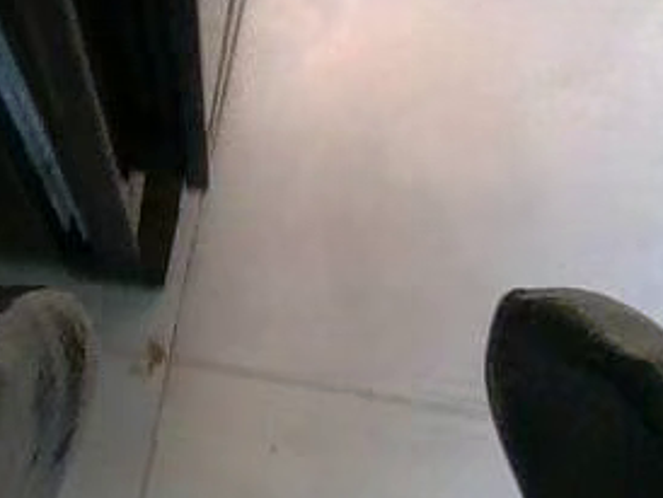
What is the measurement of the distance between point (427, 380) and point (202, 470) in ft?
0.555

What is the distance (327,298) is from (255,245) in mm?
67

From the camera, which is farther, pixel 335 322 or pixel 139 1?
pixel 335 322

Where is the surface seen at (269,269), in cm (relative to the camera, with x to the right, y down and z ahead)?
(-4.7, 1.5, 71.5)

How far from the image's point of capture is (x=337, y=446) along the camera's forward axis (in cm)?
67.8

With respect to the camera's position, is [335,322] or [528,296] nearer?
[528,296]

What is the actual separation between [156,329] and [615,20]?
444 millimetres

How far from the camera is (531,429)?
99 millimetres

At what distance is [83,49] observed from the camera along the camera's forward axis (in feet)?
1.367

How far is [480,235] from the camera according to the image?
2.411ft

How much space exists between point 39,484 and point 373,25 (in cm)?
72.9

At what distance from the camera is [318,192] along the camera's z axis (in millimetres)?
738

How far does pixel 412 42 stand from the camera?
78.5 cm

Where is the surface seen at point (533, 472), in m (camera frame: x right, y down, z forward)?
(0.020, 0.022, 0.098)

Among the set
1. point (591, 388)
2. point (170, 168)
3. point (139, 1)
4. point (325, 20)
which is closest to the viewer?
point (591, 388)

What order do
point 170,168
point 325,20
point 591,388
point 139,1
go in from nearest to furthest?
point 591,388
point 139,1
point 170,168
point 325,20

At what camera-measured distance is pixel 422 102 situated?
768 mm

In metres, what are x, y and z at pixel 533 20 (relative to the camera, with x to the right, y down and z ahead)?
(0.161, -0.184, 0.799)

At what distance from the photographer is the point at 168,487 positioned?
2.170 ft

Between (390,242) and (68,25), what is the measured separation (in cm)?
37.9

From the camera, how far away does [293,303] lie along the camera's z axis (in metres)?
0.709

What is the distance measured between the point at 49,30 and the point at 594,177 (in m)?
0.484
